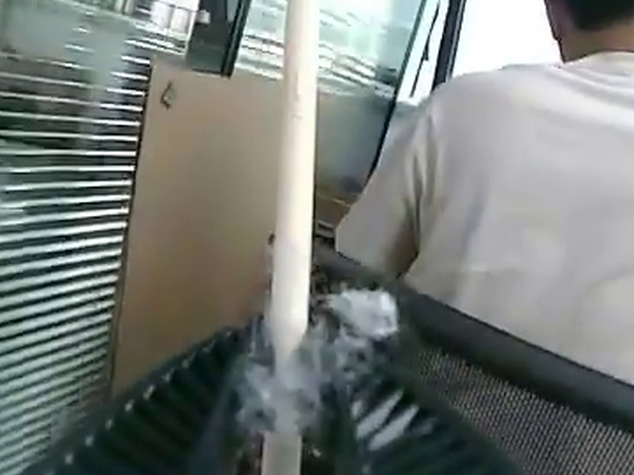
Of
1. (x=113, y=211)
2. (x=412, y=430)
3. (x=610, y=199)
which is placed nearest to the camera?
(x=412, y=430)

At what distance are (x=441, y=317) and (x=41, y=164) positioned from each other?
0.716 m

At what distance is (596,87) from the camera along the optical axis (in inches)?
30.38

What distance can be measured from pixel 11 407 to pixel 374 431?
110.5 cm

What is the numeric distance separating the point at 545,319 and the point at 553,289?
2.9 cm

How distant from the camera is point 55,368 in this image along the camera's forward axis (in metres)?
1.156

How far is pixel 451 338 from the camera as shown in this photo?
19.57 inches

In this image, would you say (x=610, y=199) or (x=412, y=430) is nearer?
(x=412, y=430)

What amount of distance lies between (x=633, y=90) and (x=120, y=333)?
0.783 meters

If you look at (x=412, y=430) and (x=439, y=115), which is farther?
(x=439, y=115)

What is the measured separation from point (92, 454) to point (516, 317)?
69.0 cm

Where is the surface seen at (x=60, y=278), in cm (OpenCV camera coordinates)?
(-36.0, 5.8, 112.4)

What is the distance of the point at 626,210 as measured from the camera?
723 mm

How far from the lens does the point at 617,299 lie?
72.1 cm

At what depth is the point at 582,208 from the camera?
735 millimetres

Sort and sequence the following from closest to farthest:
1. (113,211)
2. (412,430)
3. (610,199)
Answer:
1. (412,430)
2. (610,199)
3. (113,211)

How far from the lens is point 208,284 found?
1.333 meters

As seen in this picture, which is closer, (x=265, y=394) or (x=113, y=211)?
(x=265, y=394)

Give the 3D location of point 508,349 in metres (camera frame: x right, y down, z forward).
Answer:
(0.116, 0.068, 0.483)

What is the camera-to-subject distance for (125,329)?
1193 millimetres

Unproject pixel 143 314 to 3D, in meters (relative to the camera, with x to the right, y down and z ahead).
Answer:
(-0.264, 0.117, 1.217)

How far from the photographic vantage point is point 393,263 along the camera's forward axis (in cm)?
85.1

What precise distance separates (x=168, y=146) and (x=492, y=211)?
0.552m
